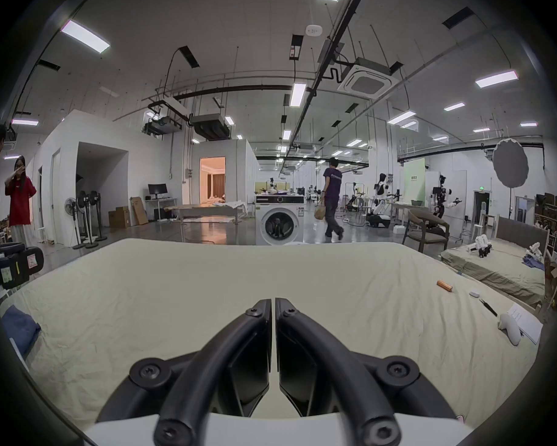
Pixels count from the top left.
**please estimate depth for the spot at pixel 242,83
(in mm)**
That's 4980 millimetres.

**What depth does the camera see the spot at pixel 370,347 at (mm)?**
Roughly 275 millimetres from the viewpoint.

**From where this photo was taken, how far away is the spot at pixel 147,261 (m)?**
It's about 0.670 metres away.

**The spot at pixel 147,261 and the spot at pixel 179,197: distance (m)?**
Close to 6.250 metres.

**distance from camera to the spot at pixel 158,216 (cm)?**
It's 496.8 centimetres away.

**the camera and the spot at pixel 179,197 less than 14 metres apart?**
Yes

